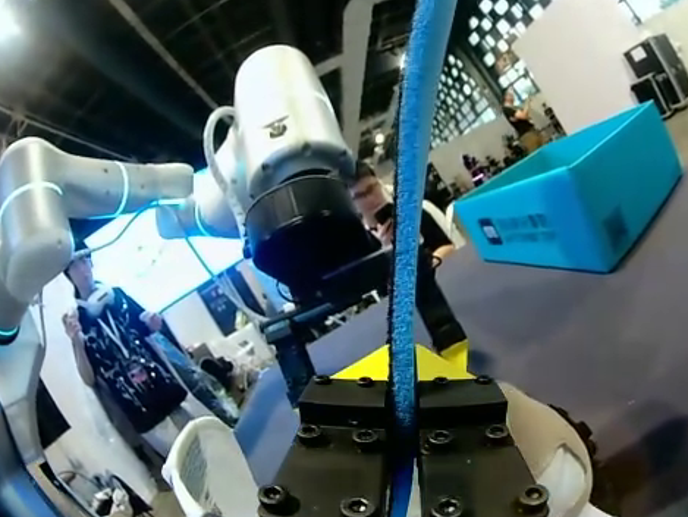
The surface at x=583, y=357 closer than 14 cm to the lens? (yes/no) No
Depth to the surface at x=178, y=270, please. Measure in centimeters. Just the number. 171.1
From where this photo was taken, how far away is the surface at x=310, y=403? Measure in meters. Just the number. 0.079
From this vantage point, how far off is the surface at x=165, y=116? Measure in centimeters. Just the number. 487.8
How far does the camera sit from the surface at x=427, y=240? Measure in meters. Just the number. 1.493
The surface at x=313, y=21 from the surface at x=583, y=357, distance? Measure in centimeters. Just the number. 648.6
